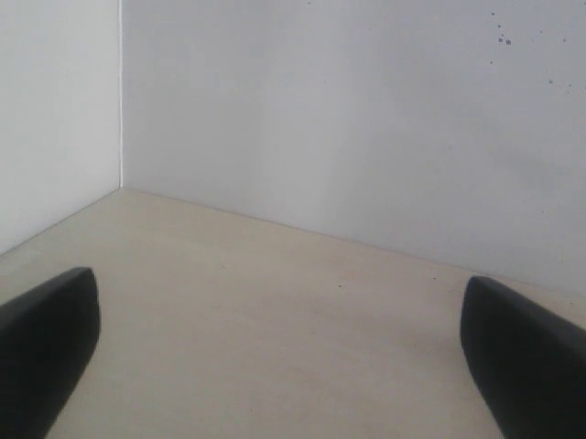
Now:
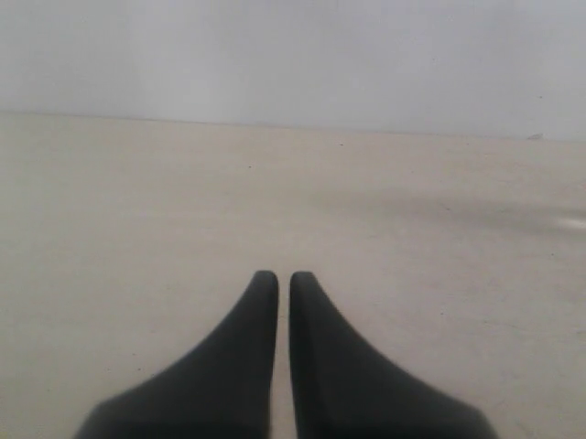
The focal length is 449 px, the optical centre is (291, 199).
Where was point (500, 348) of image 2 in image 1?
out of view
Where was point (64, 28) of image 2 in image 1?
[203, 134]
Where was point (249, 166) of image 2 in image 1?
[341, 287]
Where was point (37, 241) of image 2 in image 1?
[145, 330]
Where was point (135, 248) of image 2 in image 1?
[228, 357]
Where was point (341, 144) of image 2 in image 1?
[435, 278]
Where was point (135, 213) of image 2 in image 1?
[231, 317]
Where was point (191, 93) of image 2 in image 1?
[297, 203]
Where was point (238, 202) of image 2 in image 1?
[328, 326]
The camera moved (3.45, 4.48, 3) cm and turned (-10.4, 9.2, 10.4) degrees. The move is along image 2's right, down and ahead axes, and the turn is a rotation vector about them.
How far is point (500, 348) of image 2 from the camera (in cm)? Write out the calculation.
Same point in image 1: out of view, so can't triangulate
Depth: about 34.8 cm
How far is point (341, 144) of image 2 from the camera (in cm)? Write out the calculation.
Same point in image 1: (435, 278)
Lens distortion: small
Without the rotation = (435, 278) rotated by (10.4, -9.2, -10.4) degrees = (362, 175)
Disparity in y = 175 - 144 = 31 px
Pixels from centre = 175 - 199 = -24 px
Depth = (focal length * move down - pixels from centre * move ahead) / disparity = (449 * 4.48 - (-24) * 3) / 31 = (2011.52 - (-72)) / 31 = 2083.52 / 31 = 67.2 cm
